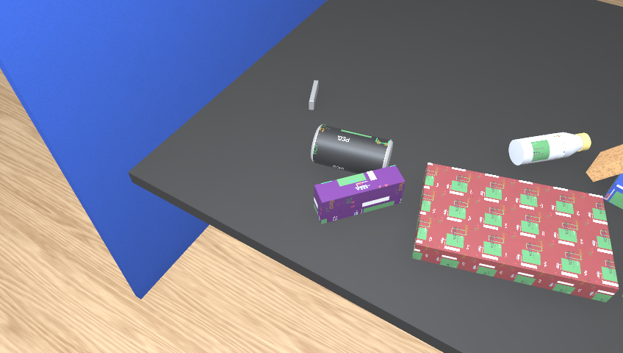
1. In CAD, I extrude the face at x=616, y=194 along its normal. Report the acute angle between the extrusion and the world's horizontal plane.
0 deg
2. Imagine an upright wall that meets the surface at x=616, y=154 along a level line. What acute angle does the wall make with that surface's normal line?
58 deg
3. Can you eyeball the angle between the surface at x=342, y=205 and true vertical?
0 deg
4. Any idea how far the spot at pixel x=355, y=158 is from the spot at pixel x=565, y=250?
31.9 cm
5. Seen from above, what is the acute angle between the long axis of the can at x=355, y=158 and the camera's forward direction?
72 deg
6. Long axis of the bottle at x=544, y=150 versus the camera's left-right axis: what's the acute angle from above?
12 deg
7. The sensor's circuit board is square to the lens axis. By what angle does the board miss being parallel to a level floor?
41 deg
